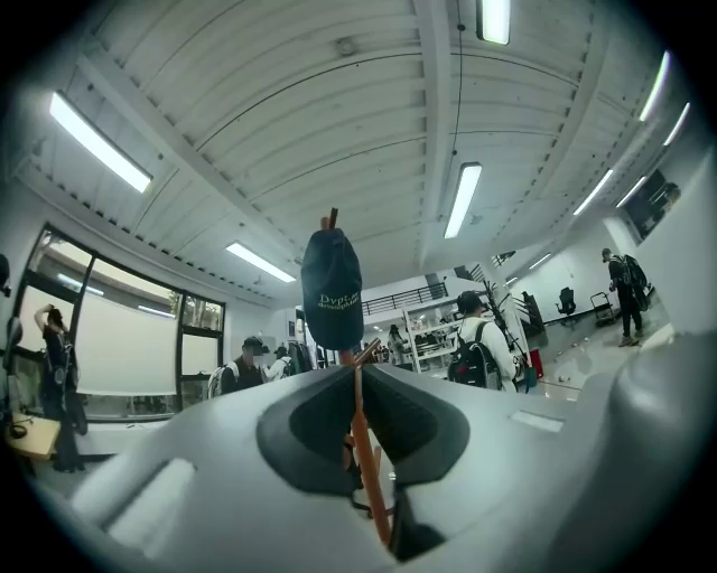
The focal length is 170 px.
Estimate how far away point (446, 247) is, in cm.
314.2
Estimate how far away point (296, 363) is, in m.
3.92
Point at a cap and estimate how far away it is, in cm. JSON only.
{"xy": [332, 283], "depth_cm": 28.9}
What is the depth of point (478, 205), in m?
2.04
